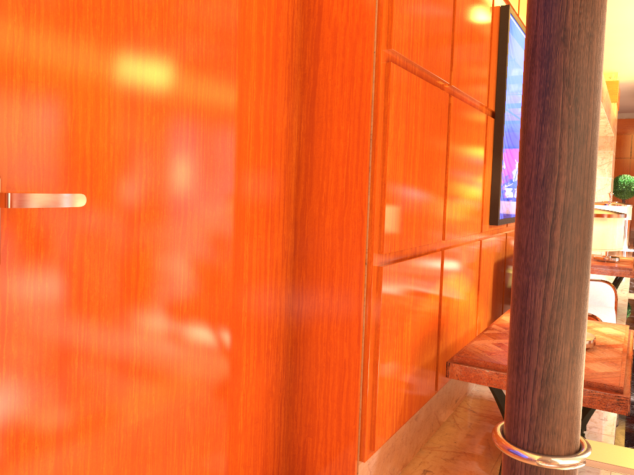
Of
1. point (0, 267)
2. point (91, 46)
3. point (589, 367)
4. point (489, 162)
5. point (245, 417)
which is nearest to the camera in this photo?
point (0, 267)

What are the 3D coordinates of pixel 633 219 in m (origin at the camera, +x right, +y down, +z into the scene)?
(10.58, 0.14, 18.32)

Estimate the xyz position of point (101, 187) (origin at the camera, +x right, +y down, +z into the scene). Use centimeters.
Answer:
(-57, -8, 145)

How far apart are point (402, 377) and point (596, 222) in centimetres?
113

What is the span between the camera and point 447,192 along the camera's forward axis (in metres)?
2.84

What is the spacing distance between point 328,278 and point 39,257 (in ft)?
3.77

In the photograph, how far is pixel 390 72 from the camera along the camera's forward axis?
213cm

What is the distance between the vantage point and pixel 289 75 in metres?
2.19

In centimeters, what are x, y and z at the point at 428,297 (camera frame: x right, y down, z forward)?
(54, 40, 267)

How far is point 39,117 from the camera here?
1.29 meters

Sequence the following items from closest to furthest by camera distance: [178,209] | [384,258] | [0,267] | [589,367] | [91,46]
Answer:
[0,267]
[91,46]
[178,209]
[384,258]
[589,367]

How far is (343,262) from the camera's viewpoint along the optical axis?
217 cm

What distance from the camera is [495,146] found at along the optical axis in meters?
3.65

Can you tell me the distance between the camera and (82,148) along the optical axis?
1.39 metres

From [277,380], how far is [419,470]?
0.95 m

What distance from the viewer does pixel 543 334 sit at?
0.71ft

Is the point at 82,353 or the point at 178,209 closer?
the point at 82,353

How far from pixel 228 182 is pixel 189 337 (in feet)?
1.75

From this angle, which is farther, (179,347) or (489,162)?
(489,162)

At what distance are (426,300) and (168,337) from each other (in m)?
1.38

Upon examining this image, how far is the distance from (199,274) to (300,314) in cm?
61

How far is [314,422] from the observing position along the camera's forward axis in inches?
88.8

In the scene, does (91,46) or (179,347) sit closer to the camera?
(91,46)
